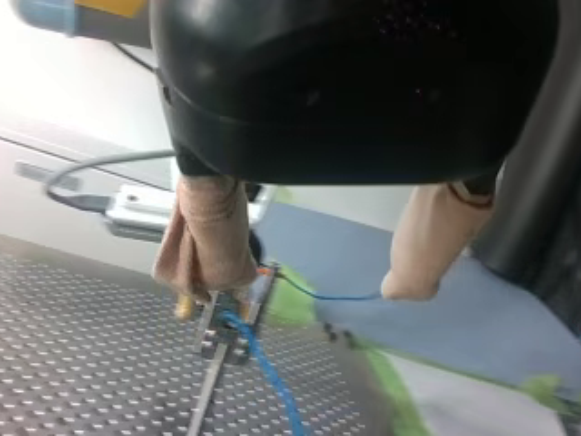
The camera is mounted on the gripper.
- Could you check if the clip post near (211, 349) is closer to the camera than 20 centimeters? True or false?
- false
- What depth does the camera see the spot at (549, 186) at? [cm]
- 117.0 centimeters
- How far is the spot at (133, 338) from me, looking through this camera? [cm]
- 52.7 centimeters
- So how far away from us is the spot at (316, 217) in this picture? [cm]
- 123.1 centimeters
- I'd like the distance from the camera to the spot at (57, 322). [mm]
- 509 millimeters
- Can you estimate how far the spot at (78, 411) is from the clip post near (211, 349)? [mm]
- 148 millimeters
